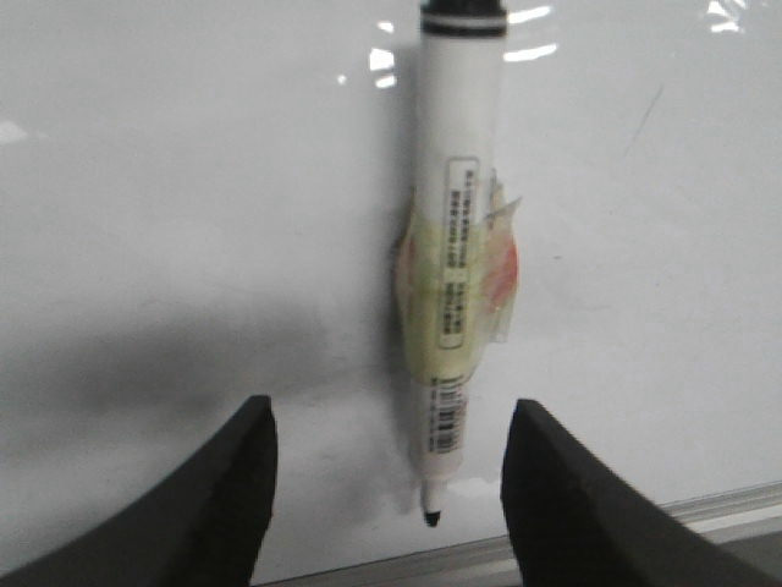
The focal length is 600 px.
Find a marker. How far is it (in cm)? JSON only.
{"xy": [455, 292], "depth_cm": 13.1}
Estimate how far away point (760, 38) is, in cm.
13.9
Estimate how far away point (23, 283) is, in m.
0.15
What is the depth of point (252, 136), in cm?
13.6
